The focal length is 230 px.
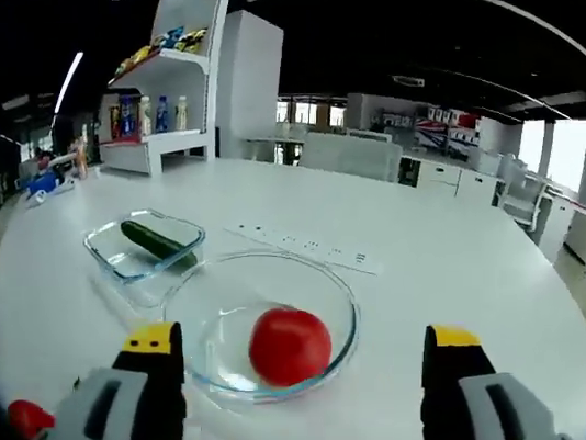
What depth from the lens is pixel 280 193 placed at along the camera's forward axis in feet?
2.124

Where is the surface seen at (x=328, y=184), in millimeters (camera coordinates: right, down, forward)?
(118, -116, 752)

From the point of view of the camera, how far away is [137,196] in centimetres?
60.3

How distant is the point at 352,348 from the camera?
0.143 metres

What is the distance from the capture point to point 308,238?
1.360 feet

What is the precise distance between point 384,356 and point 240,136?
2.964 m

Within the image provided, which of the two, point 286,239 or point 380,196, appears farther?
point 380,196

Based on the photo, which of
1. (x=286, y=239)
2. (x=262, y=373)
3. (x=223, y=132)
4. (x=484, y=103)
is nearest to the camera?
(x=262, y=373)

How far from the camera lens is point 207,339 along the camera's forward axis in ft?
0.678

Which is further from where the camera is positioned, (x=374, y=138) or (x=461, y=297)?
(x=374, y=138)

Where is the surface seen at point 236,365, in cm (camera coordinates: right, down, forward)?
(-5.4, 13.7, 18.2)

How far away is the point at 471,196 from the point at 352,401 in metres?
2.182

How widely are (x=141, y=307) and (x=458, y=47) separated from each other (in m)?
4.633

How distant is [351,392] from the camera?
0.156 meters

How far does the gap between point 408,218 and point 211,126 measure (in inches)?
39.57

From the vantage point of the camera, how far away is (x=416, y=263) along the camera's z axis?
0.339 m

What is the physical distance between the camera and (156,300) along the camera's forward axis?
24.7 cm
